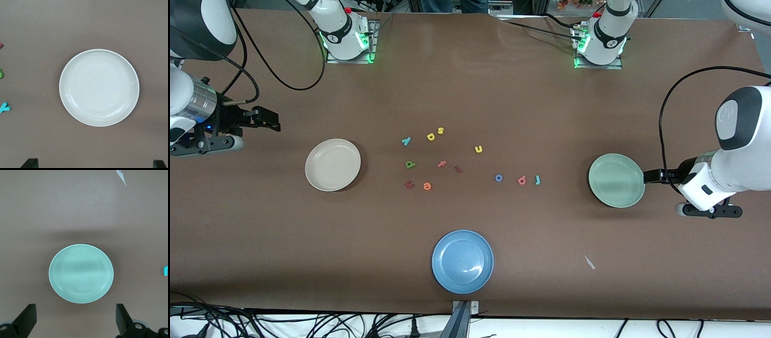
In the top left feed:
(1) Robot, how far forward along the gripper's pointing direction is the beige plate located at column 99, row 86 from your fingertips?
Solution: Around 34.4 cm to go.
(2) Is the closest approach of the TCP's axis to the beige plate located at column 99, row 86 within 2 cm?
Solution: no
